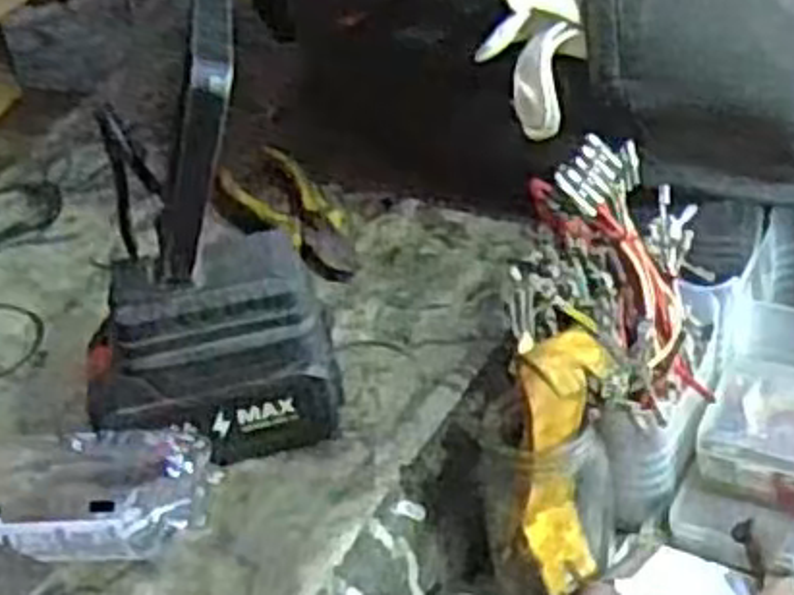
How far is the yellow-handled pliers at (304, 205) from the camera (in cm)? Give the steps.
Edge pixels: (217, 171), (357, 265)
Real size parallel to the image plane ≈ 10.5 cm
Size in the image = √((357 - 217)² + (265 - 171)²) = 169 px
Focal length ≈ 1170 px
Depth = focal length · real size / size in the image = 1170 · 10.5 / 169 = 72.7 cm
